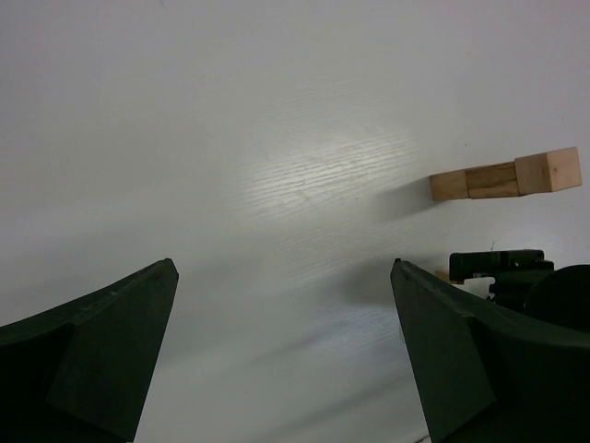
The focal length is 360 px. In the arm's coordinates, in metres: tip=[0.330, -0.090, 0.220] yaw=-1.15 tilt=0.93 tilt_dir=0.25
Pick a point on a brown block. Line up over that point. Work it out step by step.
Brown block: at (551, 171)
Spot straight below the gripper: (242, 248)
Gap right in the picture ≈ 0.211 m
Gap up in the picture ≈ 0.058 m
Picture right, in the arm's axes = (cos(yaw), sin(yaw)) = (cos(-1.15), sin(-1.15)) = (0.408, -0.913)
Picture up, in the arm's axes = (-sin(yaw), cos(yaw)) = (0.913, 0.408)
Move = gap right × picture right + gap up × picture up = 0.211 × (0.408, -0.913) + 0.058 × (0.913, 0.408) = (0.139, -0.169) m
Goal = tip + move = (0.330, -0.090) + (0.139, -0.169) = (0.469, -0.259) m
Distance to move = √(0.139² + (-0.169)²) = 0.219 m
Lined up to begin with (within 0.02 m)? 0.219 ≥ 0.02, so no
